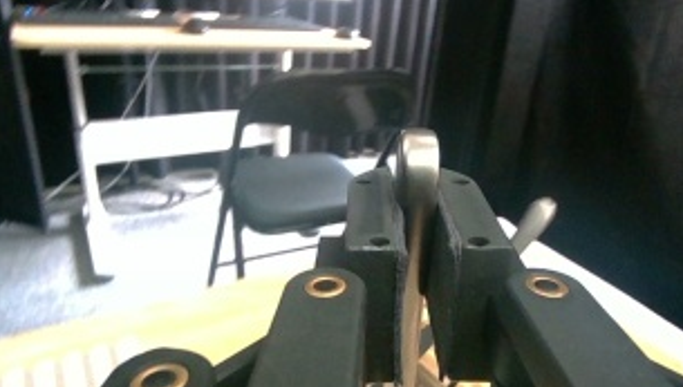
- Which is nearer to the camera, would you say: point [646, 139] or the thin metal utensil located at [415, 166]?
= thin metal utensil located at [415, 166]
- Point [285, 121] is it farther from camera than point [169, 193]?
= no
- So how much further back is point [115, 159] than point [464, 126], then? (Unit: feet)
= 1.0
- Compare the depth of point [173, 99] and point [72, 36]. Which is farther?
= point [173, 99]
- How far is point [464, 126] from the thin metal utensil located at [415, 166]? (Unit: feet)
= 4.8
